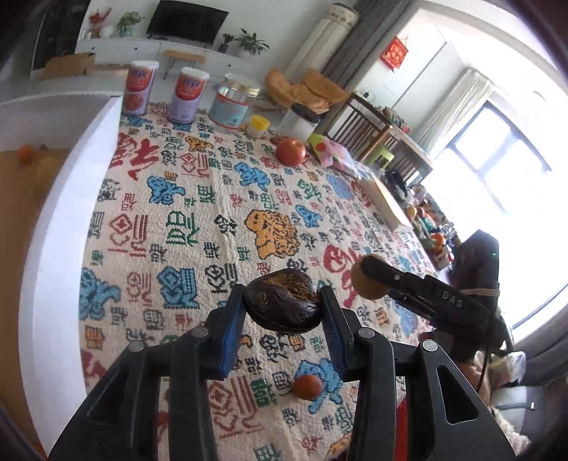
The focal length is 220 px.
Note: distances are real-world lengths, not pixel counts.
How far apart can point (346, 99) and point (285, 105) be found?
82.6cm

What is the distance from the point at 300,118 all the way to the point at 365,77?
2.271 m

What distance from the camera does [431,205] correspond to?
1.315 m

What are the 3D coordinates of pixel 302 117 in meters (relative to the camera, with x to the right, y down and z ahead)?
(0.052, -0.288, 0.479)

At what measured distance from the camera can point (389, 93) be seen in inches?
84.96

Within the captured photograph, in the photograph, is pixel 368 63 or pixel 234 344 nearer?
pixel 234 344

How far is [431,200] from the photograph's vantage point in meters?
1.333

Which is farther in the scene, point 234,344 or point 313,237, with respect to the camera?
point 313,237

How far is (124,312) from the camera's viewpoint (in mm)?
169

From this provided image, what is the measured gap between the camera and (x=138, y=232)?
8.97 inches

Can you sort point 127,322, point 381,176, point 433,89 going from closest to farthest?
1. point 127,322
2. point 381,176
3. point 433,89

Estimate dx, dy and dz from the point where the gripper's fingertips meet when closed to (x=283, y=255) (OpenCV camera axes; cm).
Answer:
(0.3, -0.4, 19.4)

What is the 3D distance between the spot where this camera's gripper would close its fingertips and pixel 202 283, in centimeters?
14.0

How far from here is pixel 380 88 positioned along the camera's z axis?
6.804 ft

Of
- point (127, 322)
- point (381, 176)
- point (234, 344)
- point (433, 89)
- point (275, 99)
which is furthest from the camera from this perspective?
point (433, 89)

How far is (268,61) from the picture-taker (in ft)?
7.082

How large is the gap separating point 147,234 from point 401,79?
3175 millimetres

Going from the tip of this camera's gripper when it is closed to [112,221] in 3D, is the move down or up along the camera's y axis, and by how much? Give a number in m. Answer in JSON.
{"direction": "up", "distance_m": 0.052}

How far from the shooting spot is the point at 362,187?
668 millimetres

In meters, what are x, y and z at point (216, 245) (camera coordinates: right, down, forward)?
(-0.084, 0.014, 0.276)

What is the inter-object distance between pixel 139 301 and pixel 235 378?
128 mm

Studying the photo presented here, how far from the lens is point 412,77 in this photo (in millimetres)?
1941

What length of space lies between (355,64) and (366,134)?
3.170 feet

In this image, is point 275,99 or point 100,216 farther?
point 275,99

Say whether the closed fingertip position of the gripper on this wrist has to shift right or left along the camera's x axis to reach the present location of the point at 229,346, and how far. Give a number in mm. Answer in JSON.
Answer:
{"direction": "left", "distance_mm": 20}

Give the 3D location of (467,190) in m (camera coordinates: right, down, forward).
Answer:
(2.831, -0.675, 2.404)

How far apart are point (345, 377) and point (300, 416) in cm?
19.2
